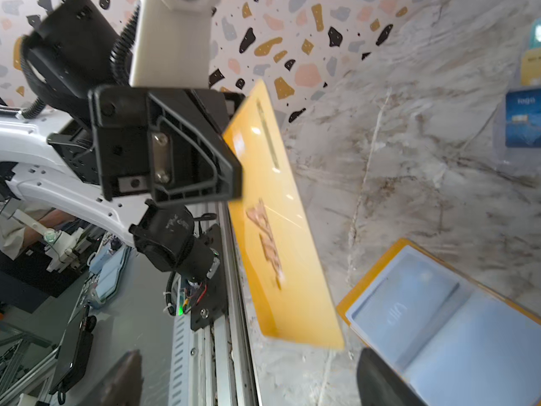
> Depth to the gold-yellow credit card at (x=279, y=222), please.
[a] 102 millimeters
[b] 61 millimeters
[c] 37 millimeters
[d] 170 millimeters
a
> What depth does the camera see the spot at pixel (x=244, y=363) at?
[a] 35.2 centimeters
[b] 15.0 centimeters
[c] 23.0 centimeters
a
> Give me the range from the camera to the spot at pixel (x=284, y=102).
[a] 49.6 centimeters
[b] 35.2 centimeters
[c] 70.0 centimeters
c
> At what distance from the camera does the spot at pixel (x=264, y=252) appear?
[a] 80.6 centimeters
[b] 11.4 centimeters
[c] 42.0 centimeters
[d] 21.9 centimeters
b
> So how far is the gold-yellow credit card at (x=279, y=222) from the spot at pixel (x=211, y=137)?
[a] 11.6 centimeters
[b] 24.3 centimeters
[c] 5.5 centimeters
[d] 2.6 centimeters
c
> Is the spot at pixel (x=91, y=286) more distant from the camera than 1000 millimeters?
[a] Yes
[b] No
b
